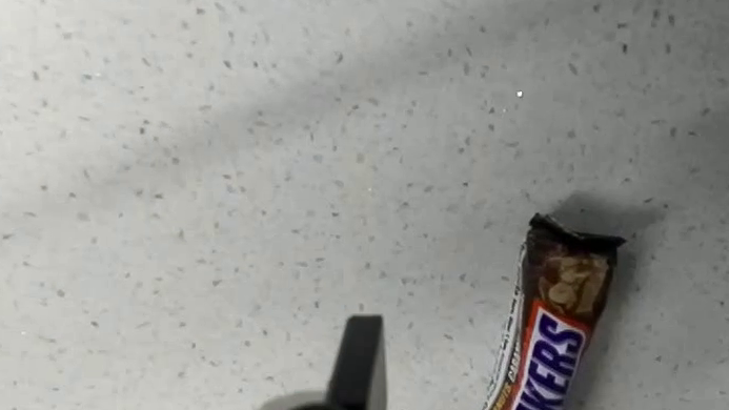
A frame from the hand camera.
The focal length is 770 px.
If I'm looking through this camera, how far away is the surface at (128, 152)? [meters] -> Approx. 0.276 meters
Camera distance of the surface at (148, 323)? [meters] -> Approx. 0.299 meters
Looking at this photo, what's the depth of the bar at (544, 363)? [meters] -> Approx. 0.274 meters
Report the depth value at the surface at (567, 39). [meters] -> Approx. 0.251 meters
